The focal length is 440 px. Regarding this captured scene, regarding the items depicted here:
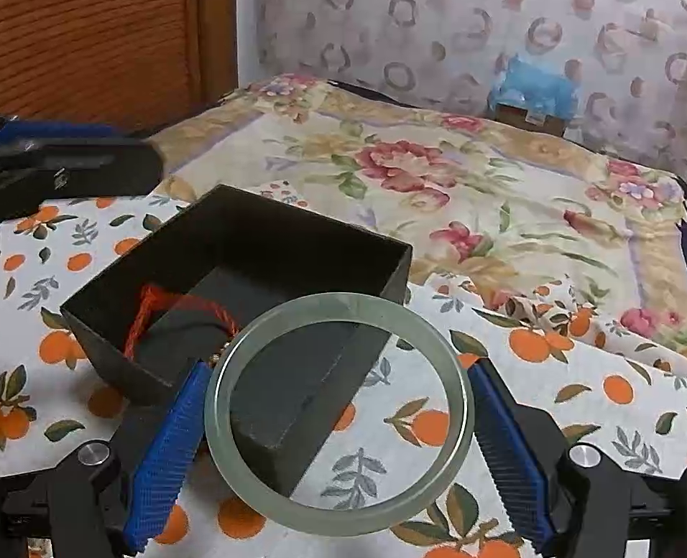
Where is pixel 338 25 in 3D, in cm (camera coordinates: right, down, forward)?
(-2.3, -120.1, 185.9)

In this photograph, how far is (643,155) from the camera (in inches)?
62.45

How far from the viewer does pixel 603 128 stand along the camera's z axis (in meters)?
1.632

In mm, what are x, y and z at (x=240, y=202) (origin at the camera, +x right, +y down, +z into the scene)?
(-62, -45, 258)

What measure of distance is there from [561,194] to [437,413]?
946mm

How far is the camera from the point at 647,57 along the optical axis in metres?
1.363

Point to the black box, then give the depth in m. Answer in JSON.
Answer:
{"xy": [240, 301], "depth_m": 0.268}

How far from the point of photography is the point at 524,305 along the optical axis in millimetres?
536

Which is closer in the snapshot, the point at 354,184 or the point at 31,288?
the point at 31,288

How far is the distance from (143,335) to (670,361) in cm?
43.6

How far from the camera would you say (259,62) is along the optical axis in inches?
84.02

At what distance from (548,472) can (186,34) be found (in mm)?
1362

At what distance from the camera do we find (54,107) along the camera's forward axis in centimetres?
79.2

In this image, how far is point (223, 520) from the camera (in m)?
0.169

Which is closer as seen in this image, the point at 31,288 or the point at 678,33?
the point at 31,288

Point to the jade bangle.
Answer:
(339, 411)

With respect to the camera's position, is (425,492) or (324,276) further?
(324,276)

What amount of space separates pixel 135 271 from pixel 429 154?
39.09 inches

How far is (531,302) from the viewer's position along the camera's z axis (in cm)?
52.4
